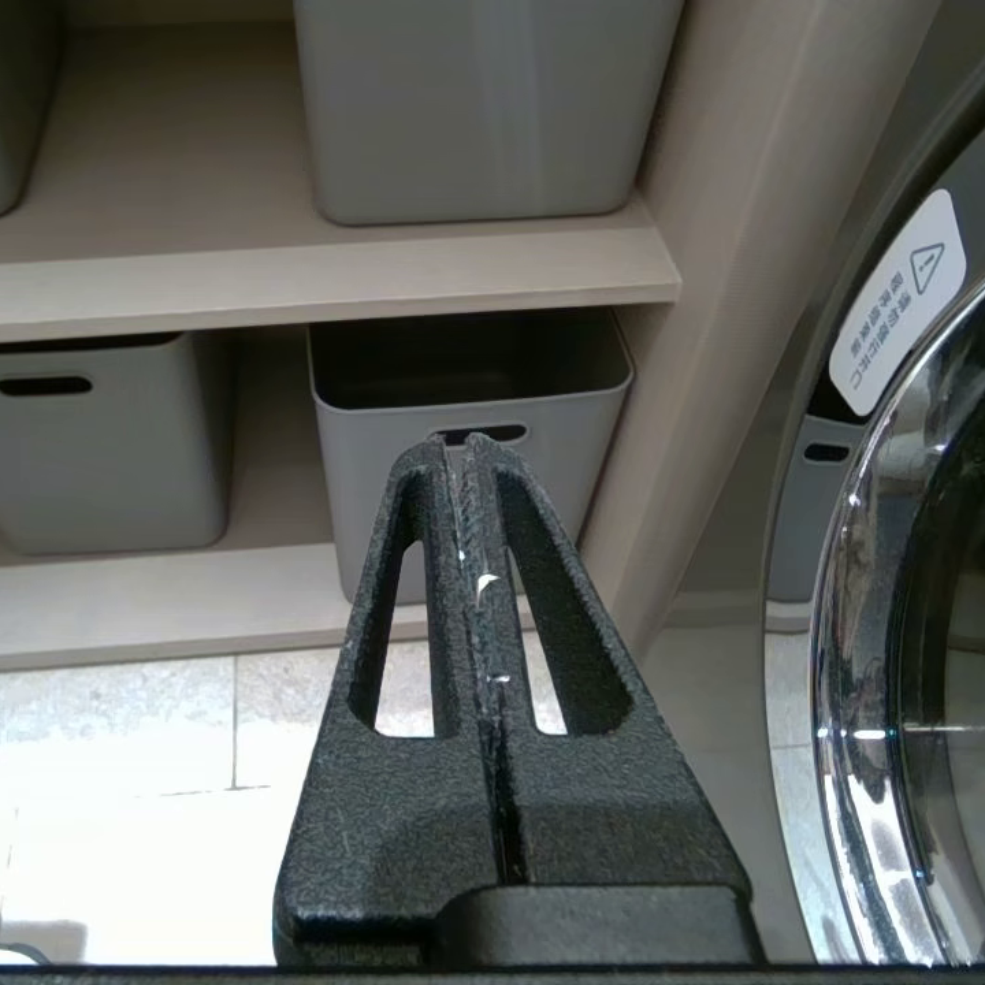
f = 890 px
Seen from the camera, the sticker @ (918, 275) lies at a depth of 33.7 cm.
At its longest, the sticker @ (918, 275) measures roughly 8.1 cm.
